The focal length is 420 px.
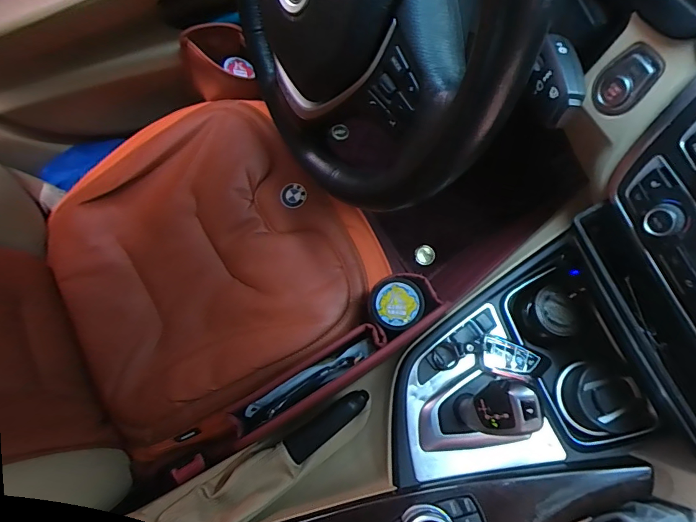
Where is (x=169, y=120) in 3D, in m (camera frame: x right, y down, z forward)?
(-0.301, -0.236, 0.711)

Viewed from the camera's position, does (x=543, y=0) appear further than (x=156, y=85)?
No

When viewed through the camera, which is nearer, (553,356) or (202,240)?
(553,356)

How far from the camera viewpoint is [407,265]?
34.58 inches

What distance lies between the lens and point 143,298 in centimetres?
68.3

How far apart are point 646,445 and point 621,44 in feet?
1.343

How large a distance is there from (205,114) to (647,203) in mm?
616

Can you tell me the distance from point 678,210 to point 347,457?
44.6cm

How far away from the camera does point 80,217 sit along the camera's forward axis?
696 millimetres

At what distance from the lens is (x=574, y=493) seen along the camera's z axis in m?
0.447

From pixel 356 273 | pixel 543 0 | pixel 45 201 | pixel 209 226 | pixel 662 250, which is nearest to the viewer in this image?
pixel 543 0

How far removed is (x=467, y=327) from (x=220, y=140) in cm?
48.8

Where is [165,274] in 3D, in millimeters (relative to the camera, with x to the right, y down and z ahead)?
(-292, 21, 678)

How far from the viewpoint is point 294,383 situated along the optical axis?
0.551 metres

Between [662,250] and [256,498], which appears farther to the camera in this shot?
[256,498]

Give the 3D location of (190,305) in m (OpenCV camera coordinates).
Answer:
(-0.241, 0.068, 0.647)

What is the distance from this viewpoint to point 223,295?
64.1 cm

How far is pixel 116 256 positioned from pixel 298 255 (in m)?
0.328

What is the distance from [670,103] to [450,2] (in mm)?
220

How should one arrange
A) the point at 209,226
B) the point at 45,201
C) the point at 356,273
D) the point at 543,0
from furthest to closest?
the point at 45,201
the point at 209,226
the point at 356,273
the point at 543,0

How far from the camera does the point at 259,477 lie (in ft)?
1.639

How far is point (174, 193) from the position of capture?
711 millimetres

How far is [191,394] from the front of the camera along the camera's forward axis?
589 mm
